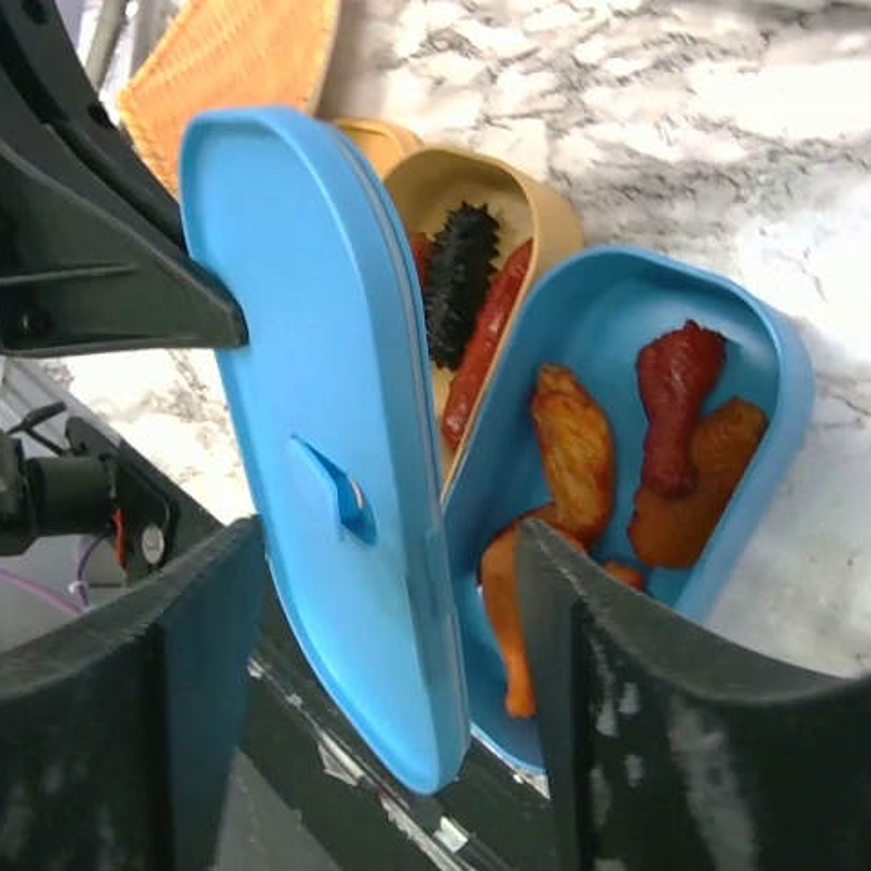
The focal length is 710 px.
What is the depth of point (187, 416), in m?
0.513
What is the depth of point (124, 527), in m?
0.561
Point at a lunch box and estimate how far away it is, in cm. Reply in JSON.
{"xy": [291, 216], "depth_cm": 15.0}
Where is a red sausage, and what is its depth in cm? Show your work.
Position in the image: (496, 309)
Edge pixels: (445, 440), (522, 244)
Size in pixels = √((522 - 445)² + (440 - 244)²) = 211 px
Real size ≈ 8.6 cm
Depth = focal length · real size / size in pixels = 710 · 8.6 / 211 = 28.9 cm
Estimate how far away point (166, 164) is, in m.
0.480
